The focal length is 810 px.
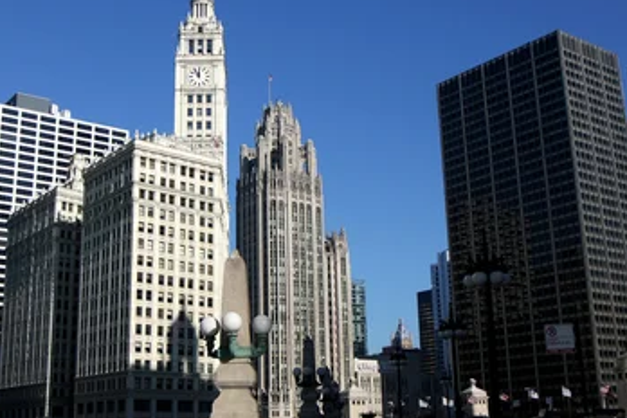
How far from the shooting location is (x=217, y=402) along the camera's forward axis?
18.8 m

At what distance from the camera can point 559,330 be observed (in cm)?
2115

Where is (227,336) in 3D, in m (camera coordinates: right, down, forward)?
(-2.02, 2.99, 19.03)

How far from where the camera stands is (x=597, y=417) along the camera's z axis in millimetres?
50747

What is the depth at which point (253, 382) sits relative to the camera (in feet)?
63.3

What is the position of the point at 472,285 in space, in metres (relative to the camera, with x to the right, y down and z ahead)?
(5.57, 2.67, 28.66)

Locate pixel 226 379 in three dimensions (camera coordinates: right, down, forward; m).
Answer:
(-2.05, 3.96, 18.87)

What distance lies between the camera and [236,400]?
738 inches

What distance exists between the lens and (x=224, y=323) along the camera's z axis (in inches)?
742

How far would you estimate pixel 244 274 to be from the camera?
2010 cm

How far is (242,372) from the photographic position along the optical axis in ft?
62.6

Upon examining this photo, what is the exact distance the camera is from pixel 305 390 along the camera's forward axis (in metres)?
49.0
